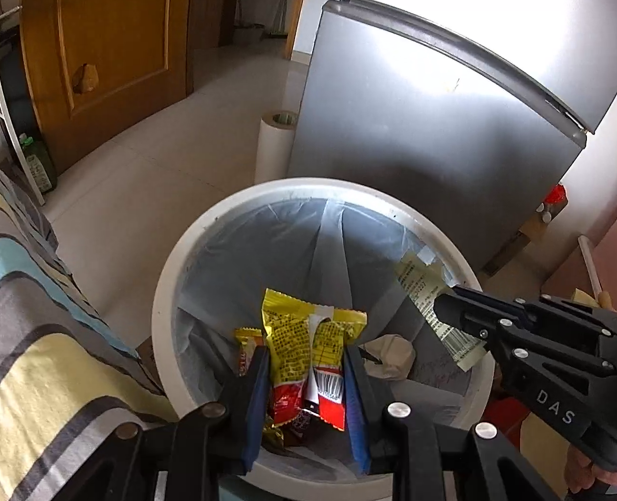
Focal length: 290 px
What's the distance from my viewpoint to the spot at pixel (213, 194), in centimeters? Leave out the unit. 88.4
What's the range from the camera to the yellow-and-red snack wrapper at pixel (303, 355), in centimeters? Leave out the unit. 11.0
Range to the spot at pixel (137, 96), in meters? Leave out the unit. 0.993
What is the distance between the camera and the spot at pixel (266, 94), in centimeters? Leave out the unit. 145.2
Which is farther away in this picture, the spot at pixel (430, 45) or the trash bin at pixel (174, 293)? spot at pixel (430, 45)
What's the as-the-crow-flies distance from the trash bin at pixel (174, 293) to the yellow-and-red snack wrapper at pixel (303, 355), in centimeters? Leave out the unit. 9.9
